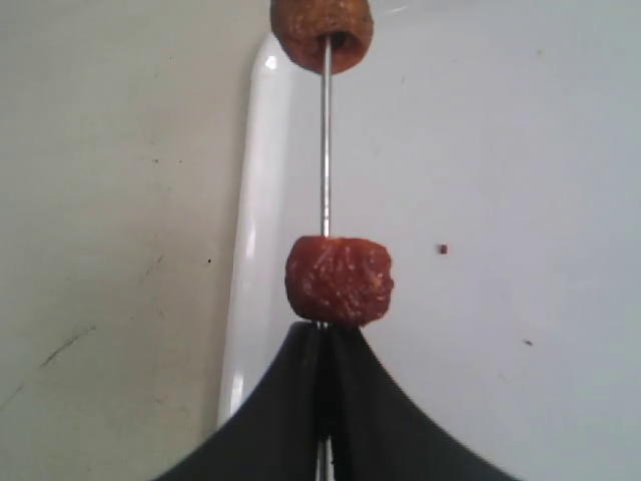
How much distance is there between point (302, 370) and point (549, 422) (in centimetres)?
10.9

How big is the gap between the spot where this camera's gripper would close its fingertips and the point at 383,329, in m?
0.080

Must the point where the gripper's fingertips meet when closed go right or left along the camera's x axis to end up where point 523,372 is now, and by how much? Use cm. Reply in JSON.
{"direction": "right", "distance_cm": 6.7}

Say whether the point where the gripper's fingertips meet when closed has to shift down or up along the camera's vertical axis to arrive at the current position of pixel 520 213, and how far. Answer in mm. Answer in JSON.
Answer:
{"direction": "up", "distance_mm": 36}

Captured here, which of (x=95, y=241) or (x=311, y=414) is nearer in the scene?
(x=311, y=414)

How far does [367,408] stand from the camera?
0.079m

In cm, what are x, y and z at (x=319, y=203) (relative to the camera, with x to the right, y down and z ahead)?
(0.1, -0.8, 22.0)

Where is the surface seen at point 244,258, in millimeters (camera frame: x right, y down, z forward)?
(-35, 17, 233)

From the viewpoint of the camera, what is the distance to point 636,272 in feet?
0.498

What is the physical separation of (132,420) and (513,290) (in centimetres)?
21.7

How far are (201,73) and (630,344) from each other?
0.780 feet

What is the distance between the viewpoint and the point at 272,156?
236mm

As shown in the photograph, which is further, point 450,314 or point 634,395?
point 450,314

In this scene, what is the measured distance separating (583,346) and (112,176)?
0.898 feet

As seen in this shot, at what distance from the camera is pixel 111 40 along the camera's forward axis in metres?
0.334

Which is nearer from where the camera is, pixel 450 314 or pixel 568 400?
pixel 568 400

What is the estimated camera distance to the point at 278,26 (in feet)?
0.367

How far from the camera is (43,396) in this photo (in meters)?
0.325

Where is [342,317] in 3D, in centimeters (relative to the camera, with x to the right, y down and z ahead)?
(0.5, 2.0, 10.3)

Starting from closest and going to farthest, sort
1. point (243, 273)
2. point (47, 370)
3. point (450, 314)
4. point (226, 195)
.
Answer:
point (450, 314) → point (243, 273) → point (226, 195) → point (47, 370)

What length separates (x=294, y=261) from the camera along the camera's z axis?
0.109 m

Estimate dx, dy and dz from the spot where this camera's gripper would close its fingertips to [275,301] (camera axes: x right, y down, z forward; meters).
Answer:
(-0.021, 0.003, 0.106)

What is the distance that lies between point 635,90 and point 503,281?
73 mm

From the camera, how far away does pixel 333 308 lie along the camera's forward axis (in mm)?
102

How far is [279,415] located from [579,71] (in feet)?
0.502

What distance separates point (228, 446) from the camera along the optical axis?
6.8 cm

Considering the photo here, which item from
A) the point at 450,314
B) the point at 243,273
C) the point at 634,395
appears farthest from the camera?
the point at 243,273
